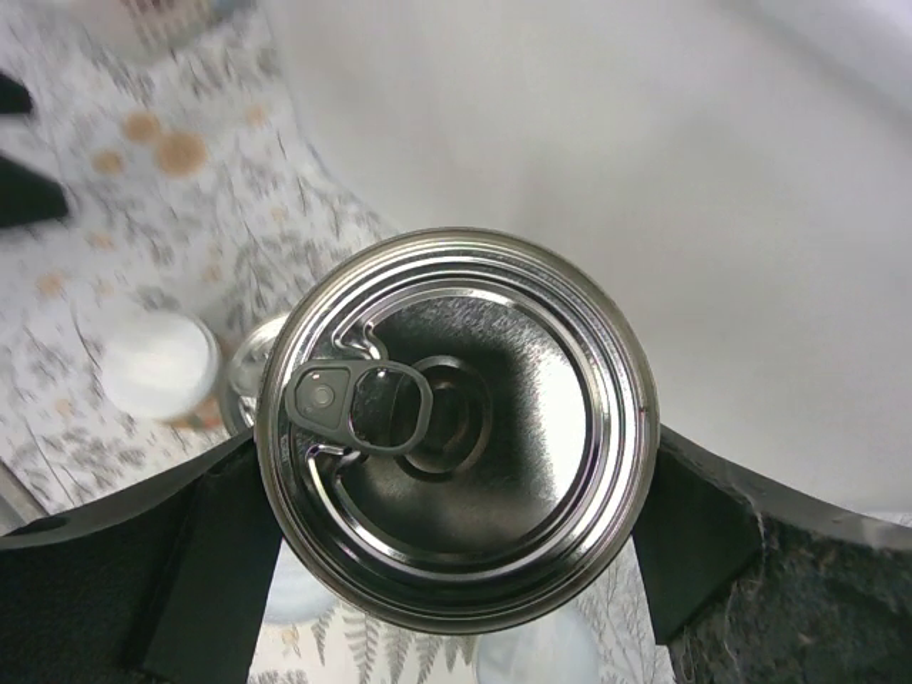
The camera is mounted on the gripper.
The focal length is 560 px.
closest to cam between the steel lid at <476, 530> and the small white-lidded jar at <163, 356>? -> the steel lid
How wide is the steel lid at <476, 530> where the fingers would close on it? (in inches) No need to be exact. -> roughly 3 inches
